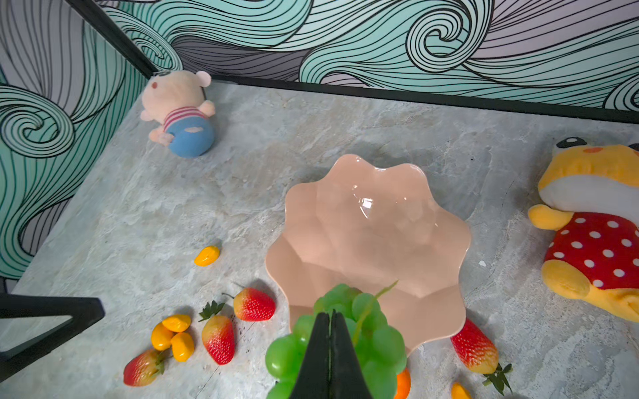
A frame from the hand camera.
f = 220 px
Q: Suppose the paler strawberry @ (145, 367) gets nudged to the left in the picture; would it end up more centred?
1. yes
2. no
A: 2. no
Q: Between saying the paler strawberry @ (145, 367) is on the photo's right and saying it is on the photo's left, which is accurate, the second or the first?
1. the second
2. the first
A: 1. the second
